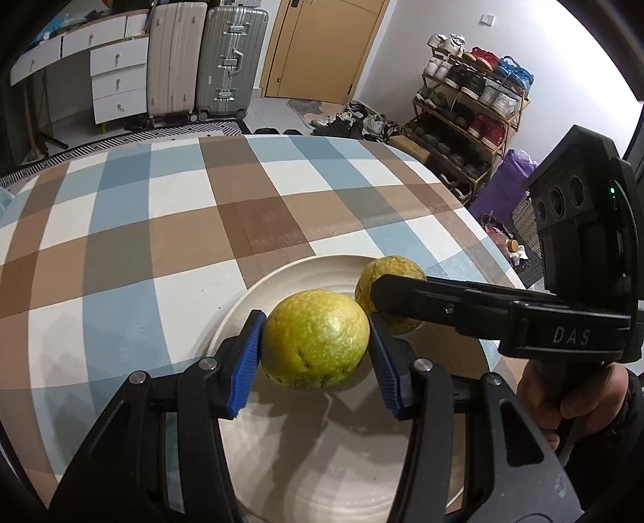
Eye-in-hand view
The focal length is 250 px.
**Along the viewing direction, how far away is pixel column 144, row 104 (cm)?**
109.8 cm

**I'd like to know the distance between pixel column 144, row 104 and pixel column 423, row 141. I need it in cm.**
203.1 cm

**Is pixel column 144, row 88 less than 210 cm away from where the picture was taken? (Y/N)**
Y

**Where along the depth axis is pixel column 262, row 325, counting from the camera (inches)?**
4.4 in

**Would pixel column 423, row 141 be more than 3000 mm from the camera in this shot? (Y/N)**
N

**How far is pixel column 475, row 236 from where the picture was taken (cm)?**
37.2 cm

